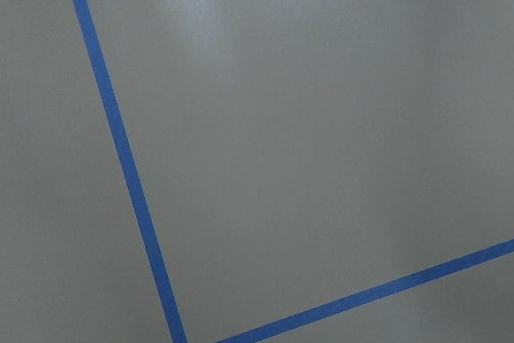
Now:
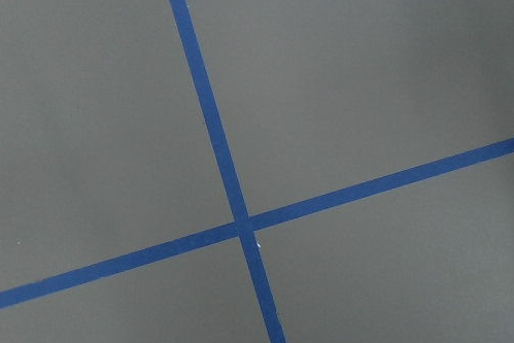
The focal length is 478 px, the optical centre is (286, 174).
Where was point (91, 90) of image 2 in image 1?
[49, 242]
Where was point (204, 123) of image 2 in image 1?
[150, 267]
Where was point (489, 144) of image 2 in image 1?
[404, 276]
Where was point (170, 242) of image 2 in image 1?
out of view
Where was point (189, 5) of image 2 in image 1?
[137, 165]
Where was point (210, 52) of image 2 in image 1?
[156, 204]
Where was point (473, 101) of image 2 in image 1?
[388, 239]
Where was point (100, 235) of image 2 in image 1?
out of view
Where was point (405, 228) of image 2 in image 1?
out of view
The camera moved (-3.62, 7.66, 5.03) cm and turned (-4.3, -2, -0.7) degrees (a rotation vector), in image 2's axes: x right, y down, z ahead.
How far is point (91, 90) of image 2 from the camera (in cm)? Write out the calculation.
Same point in image 1: (49, 242)
Lens distortion: small
With the camera's turn undone = (49, 242) rotated by (4.3, 2, 0.7) degrees = (71, 202)
Disparity in y = 202 - 90 = 112 px
Pixels from centre = 202 - 174 = 28 px
Depth = (focal length * move down - pixels from centre * move ahead) / disparity = (478 * 7.66 - 28 * 5.03) / 112 = (3661.48 - 140.84) / 112 = 3520.64 / 112 = 31.4 cm
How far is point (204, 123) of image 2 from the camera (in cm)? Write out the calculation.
Same point in image 1: (150, 267)
Lens distortion: small
With the camera's turn undone = (150, 267) rotated by (4.3, 2, 0.7) degrees = (168, 228)
Disparity in y = 228 - 123 = 105 px
Pixels from centre = 228 - 174 = 54 px
Depth = (focal length * move down - pixels from centre * move ahead) / disparity = (478 * 7.66 - 54 * 5.03) / 105 = (3661.48 - 271.62) / 105 = 3389.86 / 105 = 32.3 cm
